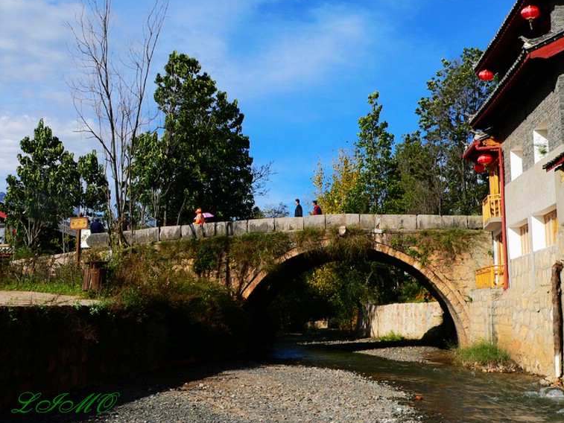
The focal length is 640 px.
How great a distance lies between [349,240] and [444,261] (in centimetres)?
287

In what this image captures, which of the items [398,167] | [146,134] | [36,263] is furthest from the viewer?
[398,167]

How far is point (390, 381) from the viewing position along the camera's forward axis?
13.2 m

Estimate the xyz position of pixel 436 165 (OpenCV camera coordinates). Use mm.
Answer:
(8703, -2573, 35834)

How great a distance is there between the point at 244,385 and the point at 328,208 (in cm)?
2325

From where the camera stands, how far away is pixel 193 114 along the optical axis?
29679 mm

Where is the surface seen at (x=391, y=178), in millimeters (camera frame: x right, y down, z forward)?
(5604, -1697, 32661)

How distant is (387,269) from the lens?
31798mm

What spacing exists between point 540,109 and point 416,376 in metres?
6.39

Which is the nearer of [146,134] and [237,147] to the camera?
[146,134]

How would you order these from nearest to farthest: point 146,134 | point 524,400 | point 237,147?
point 524,400, point 146,134, point 237,147

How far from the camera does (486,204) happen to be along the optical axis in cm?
1751

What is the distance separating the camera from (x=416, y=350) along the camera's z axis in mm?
21196

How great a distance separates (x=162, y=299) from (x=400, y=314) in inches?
602

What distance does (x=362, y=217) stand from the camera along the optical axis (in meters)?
19.4

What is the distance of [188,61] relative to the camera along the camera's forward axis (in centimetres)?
2970

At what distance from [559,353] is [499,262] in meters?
7.21

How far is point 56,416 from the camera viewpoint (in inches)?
322

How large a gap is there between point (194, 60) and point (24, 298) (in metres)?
18.9

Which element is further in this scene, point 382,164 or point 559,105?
point 382,164

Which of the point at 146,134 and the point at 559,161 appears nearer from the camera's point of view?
the point at 559,161

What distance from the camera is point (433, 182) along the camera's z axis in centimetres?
3581

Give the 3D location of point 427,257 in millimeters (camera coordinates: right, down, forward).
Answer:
(4307, 1358, 18923)
